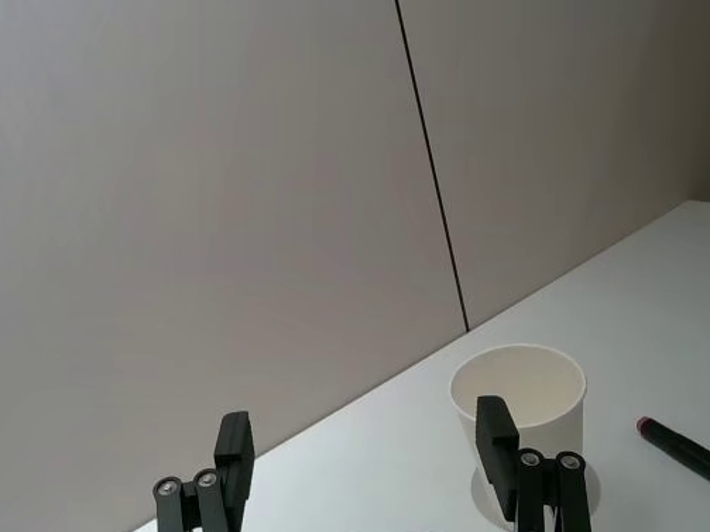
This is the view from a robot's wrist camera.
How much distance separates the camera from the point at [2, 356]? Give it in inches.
16.1 inches.

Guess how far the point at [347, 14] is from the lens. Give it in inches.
19.2 inches.

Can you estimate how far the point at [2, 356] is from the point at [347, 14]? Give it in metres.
0.397 metres.

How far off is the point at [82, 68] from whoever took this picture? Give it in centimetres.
39.2 centimetres.

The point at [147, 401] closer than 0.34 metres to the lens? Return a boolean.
False

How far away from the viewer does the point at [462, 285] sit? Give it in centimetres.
62.7 centimetres.

